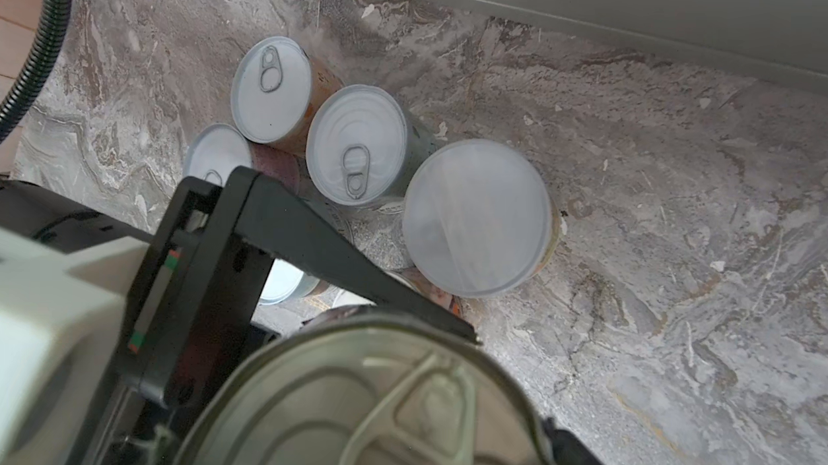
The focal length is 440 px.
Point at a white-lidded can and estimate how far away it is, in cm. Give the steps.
Pixel: (476, 217)
Edges: (441, 148), (512, 288)
Size in pixels = sqrt((512 - 441)^2 + (288 - 148)^2) = 157 px
True size: about 7.5 cm
Distance = focal length * true size / size in pixels = 440 * 7.5 / 157 = 21.0 cm
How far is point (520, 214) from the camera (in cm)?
21.2
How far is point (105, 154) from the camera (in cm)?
51.9
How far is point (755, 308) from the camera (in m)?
0.235
